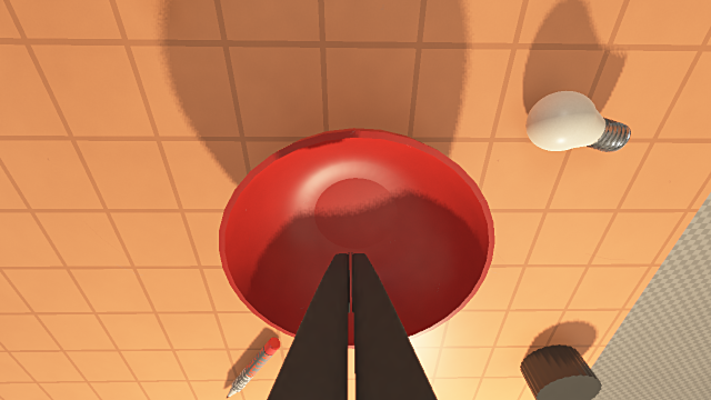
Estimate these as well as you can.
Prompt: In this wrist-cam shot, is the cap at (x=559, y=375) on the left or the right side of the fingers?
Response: Confirmed: right.

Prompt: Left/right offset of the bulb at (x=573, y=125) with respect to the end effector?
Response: Just about 11 centimeters to the right.

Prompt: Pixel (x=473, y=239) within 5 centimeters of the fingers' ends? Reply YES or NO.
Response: NO

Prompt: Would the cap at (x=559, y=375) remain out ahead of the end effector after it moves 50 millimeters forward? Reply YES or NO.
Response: NO

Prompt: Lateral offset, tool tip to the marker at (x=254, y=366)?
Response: Should be 9 centimeters to the left.

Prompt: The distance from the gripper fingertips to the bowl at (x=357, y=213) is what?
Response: The gap is 5 centimeters.

